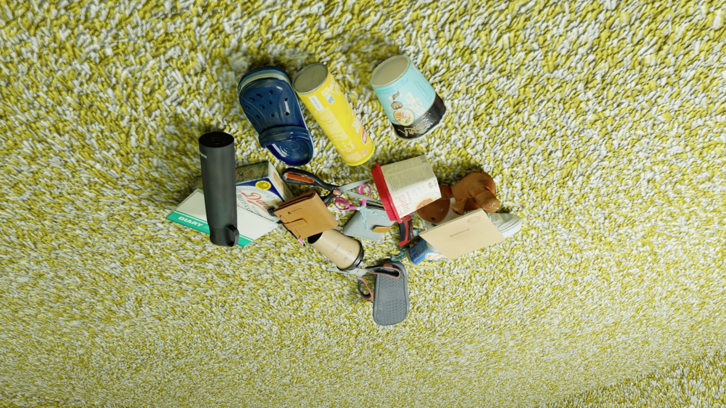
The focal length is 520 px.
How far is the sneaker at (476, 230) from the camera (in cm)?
127.5
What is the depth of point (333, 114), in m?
0.928
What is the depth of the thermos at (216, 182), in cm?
106.5
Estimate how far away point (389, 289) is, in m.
1.520
